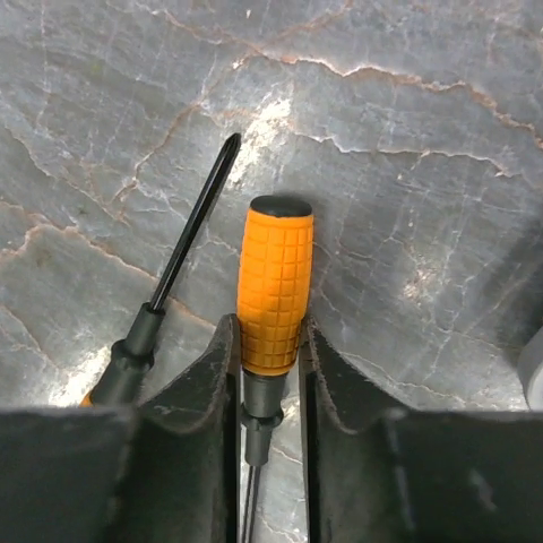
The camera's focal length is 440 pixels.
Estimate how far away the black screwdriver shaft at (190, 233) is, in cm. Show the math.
Real size ≈ 6.6 cm
Edge pixels: (153, 310), (238, 134)
Size in pixels = √((238 − 153)² + (310 − 134)²) = 195 px
Depth = focal length × real size / size in pixels = 440 × 6.6 / 195 = 14.9 cm
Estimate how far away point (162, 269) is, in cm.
15.8
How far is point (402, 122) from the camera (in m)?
0.132
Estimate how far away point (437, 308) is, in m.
0.145
